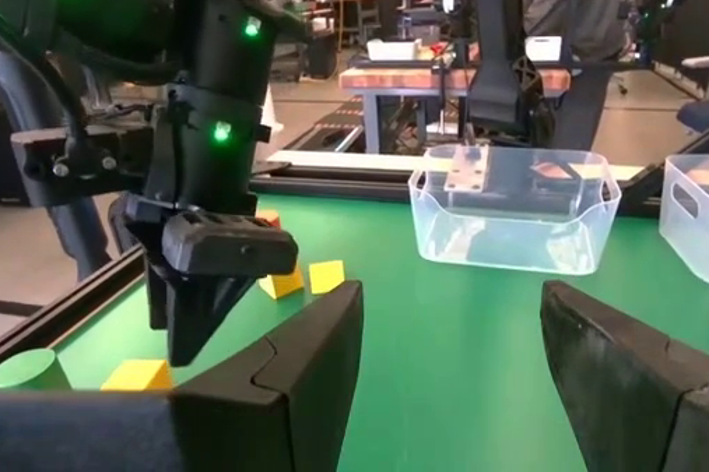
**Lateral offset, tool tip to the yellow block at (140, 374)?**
Left 18.7 cm

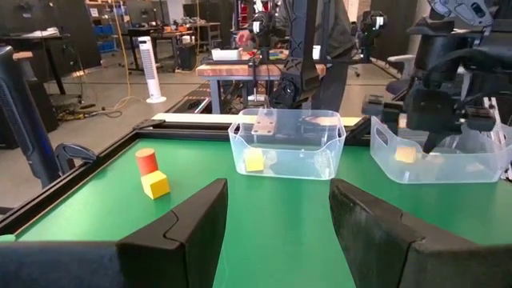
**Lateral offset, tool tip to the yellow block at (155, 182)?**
Left 16.8 cm

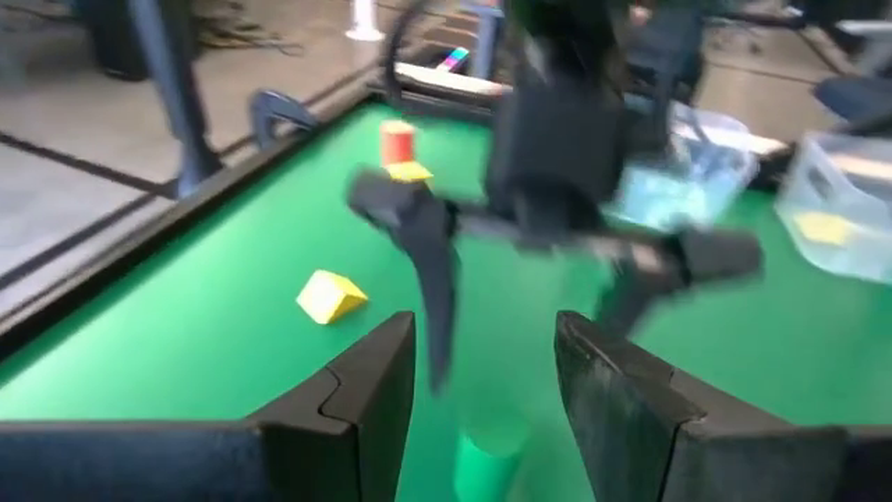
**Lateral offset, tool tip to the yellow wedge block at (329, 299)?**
Left 9.7 cm

